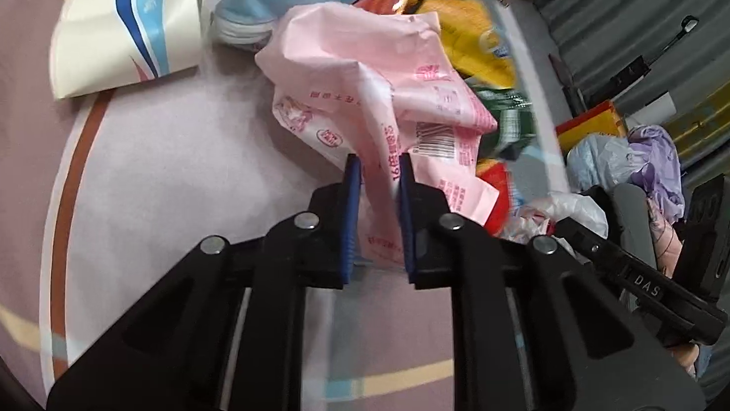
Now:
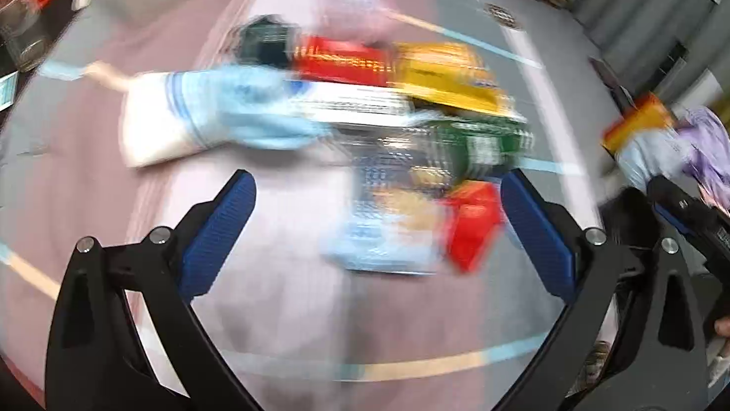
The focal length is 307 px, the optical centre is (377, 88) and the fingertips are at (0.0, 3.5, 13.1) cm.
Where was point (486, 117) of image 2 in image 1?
[492, 88]
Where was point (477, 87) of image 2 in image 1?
[486, 53]
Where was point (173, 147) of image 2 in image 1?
[112, 70]
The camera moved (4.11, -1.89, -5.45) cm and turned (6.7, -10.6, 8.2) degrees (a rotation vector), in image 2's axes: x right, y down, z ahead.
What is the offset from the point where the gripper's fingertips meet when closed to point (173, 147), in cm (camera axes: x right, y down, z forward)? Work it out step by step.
In image 1: (112, 70)
Lens distortion: too large to triangulate
Depth ≈ 18.4 cm
Right of the camera ≈ -14.9 cm
Down from the camera ≈ 4.3 cm
From the fingertips = (right, down, depth) - fingertips = (-14.9, 4.3, 18.4) - (0.0, 3.5, 13.1) = (-14.9, 0.8, 5.3) cm
Between the fingers? no
